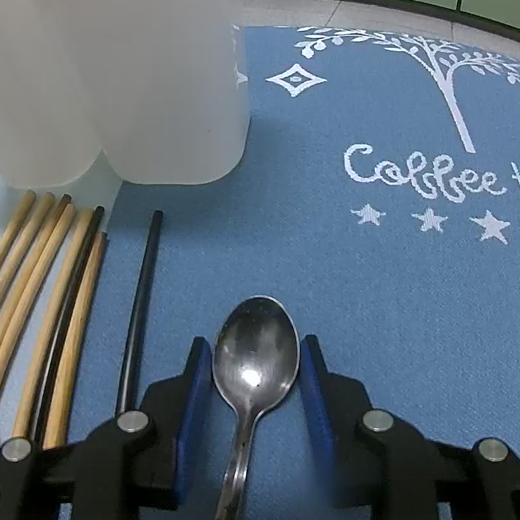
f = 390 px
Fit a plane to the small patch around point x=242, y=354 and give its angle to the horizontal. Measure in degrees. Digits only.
5
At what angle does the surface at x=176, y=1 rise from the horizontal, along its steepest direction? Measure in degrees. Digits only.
85
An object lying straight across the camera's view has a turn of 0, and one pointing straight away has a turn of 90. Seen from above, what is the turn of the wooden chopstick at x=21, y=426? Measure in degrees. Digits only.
84
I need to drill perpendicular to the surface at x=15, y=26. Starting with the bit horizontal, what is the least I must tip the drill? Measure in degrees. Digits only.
10
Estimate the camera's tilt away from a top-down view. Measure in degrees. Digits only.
31
